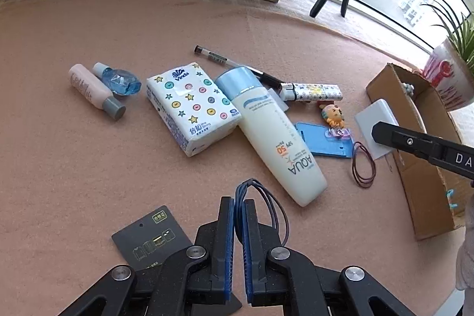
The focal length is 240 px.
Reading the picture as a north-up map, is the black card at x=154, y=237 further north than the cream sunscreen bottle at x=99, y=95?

No.

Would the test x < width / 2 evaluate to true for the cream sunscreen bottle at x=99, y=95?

Yes.

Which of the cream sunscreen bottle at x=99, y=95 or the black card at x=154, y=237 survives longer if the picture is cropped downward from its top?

The black card.

